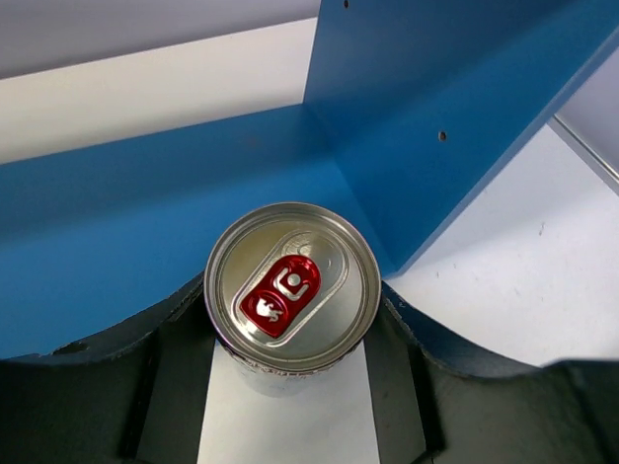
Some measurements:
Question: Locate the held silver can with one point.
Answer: column 292, row 296

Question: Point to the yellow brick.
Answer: not in view

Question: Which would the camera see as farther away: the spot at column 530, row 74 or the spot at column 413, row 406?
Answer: the spot at column 530, row 74

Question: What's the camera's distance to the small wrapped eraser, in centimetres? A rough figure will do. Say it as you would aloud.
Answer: not in this picture

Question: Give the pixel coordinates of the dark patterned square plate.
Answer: not in view

